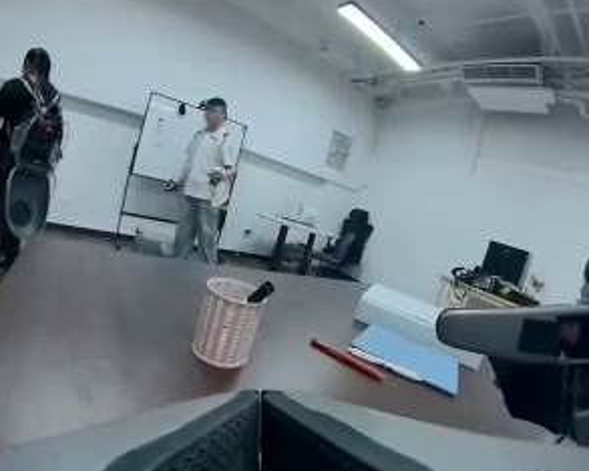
1. Looking at this photo, would you say the spot at pixel column 443, row 226 is nearer to the camera than the spot at pixel column 378, row 246? Format: JSON
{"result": true}
2. the depth at the spot at pixel column 399, row 218 in metres? Format: JSON
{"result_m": 4.38}
3. What's the depth to the spot at pixel column 226, row 51 in metres? Format: JSON
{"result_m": 3.19}
4. Find the distance between the spot at pixel column 388, row 389 and the camera. Give it in metres. Format: JSON
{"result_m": 0.45}
5. Checking: how far is the spot at pixel column 334, row 244 from my camera right now in metres? Format: JSON
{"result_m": 4.32}
6. What's the depth to the spot at pixel column 109, row 101 in metres? Format: JSON
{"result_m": 2.60}
